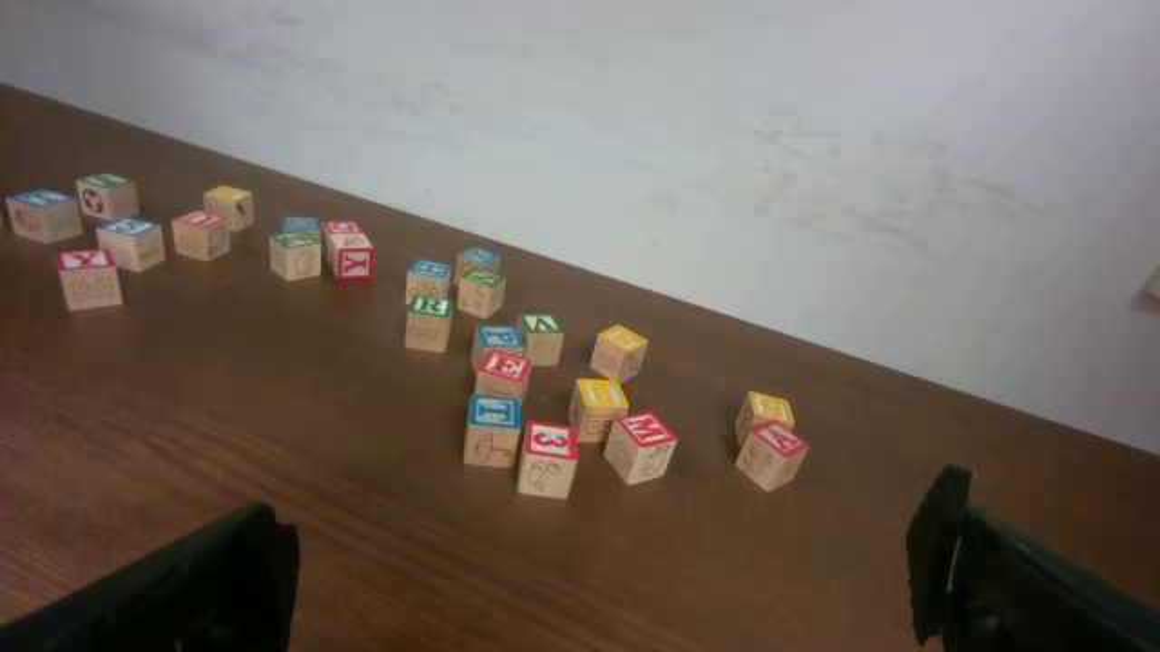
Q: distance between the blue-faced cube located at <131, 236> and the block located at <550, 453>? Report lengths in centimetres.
36.9cm
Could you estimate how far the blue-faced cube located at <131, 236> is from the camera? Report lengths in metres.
0.441m
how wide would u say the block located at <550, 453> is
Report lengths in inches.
1.2in
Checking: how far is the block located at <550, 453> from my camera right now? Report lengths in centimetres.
32.8cm
